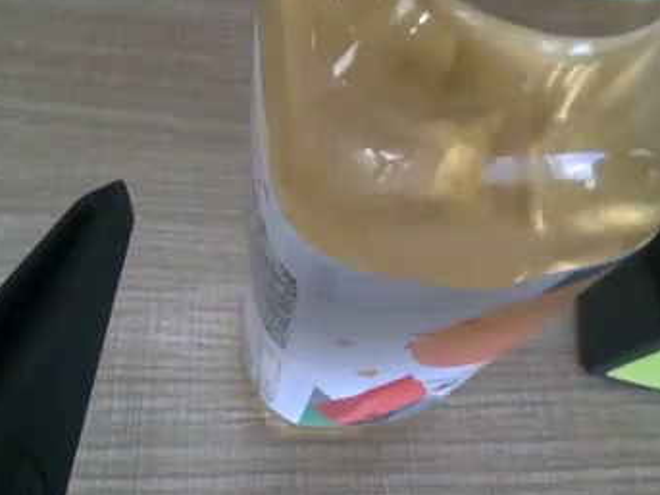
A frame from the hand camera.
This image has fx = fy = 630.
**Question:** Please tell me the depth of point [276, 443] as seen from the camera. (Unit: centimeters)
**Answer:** About 19.6 centimetres

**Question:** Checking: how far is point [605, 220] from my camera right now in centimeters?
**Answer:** About 8.4 centimetres

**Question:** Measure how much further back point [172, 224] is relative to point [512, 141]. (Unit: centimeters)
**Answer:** About 14.0 centimetres

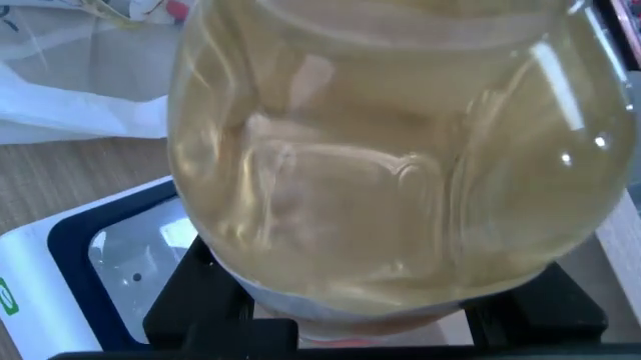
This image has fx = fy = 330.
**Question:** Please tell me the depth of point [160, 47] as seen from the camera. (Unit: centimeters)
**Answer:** About 28.4 centimetres

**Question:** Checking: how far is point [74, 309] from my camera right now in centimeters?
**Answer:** About 16.4 centimetres

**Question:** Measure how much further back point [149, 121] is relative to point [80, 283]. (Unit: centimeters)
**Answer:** About 3.2 centimetres

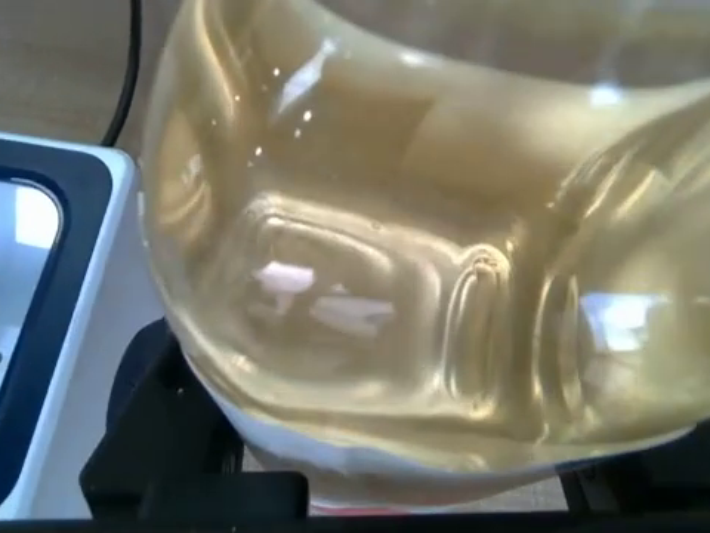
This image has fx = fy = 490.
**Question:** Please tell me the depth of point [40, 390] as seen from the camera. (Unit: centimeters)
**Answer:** About 11.1 centimetres

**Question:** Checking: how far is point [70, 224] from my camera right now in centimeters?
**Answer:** About 12.6 centimetres

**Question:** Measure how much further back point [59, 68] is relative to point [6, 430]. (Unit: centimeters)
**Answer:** About 11.9 centimetres

